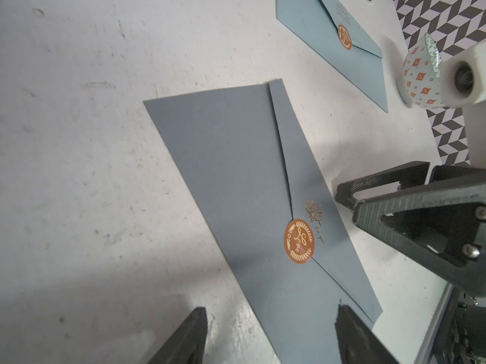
<question>How would you describe where the envelope at column 231, row 133 is, relative to the fingers, on all three gripper axes (cm)?</question>
<answer>2.0 cm to the left, 6.1 cm up and 7.7 cm forward</answer>
<question>pointing line of jaws within 2 cm of the round orange seal at column 300, row 244
True or false?</question>
<answer>false</answer>
<question>How far forward of the tool tip is the round orange seal at column 300, row 244, along the tool axis (cm)?</question>
<answer>about 5.9 cm</answer>
